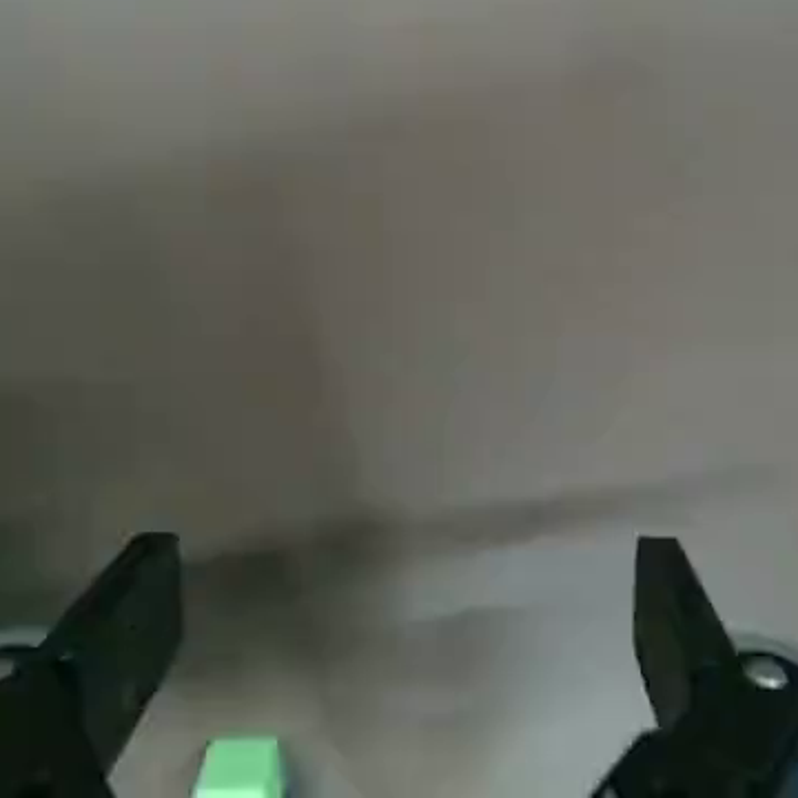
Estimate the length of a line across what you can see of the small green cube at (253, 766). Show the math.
Physical size ≈ 2.3 cm
Opposite edges: (202, 766), (282, 766)
Apparent size = 282 - 202 = 80 px
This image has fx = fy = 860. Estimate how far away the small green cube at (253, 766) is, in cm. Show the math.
Distance from the camera = focal length · physical size / apparent size = 860 · 2.3 / 80 = 24.7 cm
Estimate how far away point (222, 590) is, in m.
0.24
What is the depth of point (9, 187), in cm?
20.4
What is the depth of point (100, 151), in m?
0.20
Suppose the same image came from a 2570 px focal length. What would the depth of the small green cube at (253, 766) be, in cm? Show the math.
Distance from the camera = focal length · physical size / apparent size = 2570 · 2.3 / 80 = 73.9 cm
